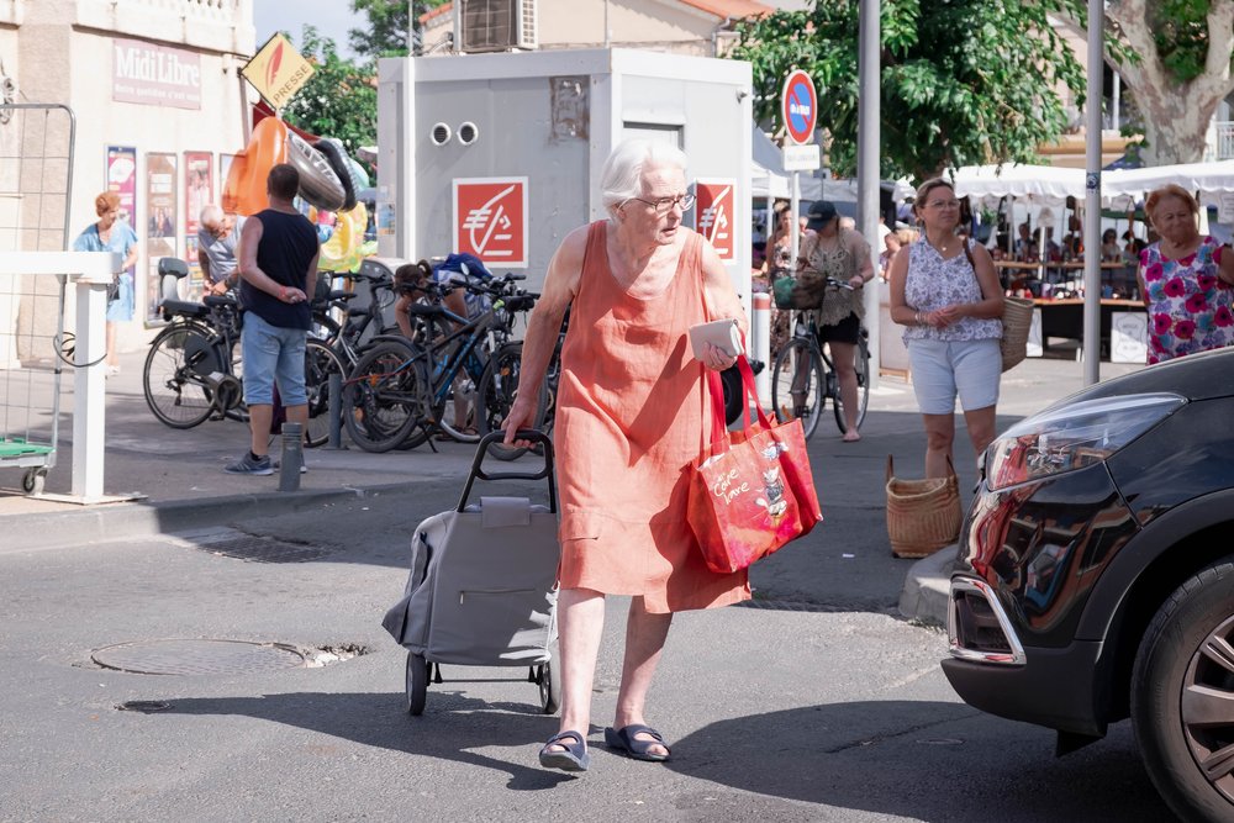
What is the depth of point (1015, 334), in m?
8.672
